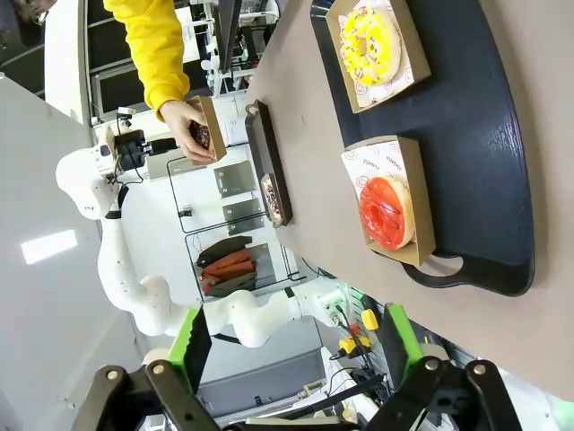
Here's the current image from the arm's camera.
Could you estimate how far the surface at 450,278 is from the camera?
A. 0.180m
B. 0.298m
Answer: B
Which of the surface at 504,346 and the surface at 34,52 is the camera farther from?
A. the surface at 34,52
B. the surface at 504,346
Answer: A
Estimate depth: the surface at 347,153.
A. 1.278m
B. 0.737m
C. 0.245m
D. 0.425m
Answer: D
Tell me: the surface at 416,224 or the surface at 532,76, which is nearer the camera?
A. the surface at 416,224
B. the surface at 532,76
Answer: B
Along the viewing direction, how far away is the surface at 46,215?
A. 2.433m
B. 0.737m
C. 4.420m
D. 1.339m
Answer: A
